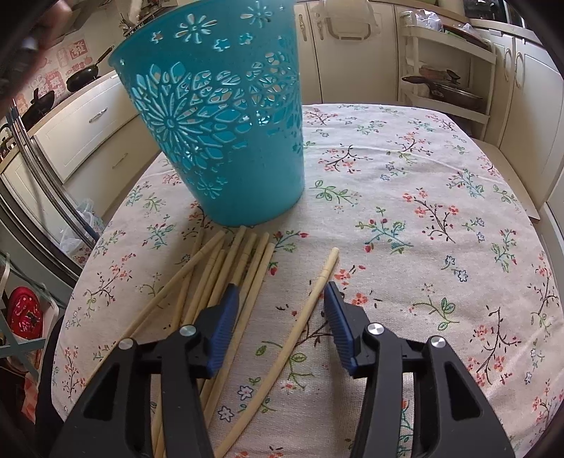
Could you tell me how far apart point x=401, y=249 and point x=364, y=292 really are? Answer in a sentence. They're about 4.2 cm apart.
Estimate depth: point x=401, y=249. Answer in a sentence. I'd say 13.3 cm.
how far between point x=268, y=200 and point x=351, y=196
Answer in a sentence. I'd say 7.1 cm.
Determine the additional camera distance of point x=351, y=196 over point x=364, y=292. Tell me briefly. Something like 5.2 cm.
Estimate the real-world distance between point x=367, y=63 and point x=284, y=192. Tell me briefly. Roughly 94.0 cm.
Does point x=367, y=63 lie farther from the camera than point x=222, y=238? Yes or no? Yes
